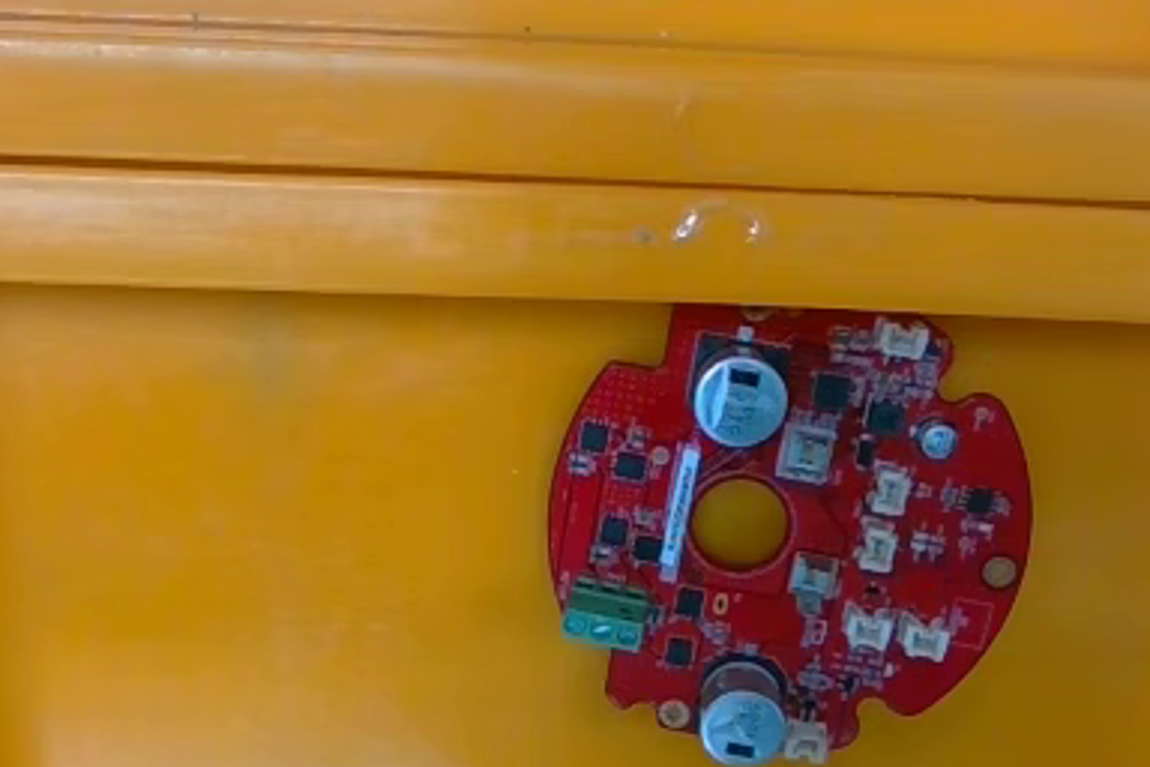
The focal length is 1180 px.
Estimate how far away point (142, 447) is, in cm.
22.9
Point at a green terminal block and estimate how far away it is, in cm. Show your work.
Pixel: (591, 612)
Opposite edges: (567, 607), (643, 624)
Apparent size = sqrt((643 - 567)^2 + (624 - 607)^2) = 78 px
True size: about 1.5 cm
Depth = focal length * true size / apparent size = 1180 * 1.5 / 78 = 22.7 cm
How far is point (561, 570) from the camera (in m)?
0.235
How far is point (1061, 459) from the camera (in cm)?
23.2
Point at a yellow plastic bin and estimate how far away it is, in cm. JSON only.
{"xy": [202, 420], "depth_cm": 22.7}
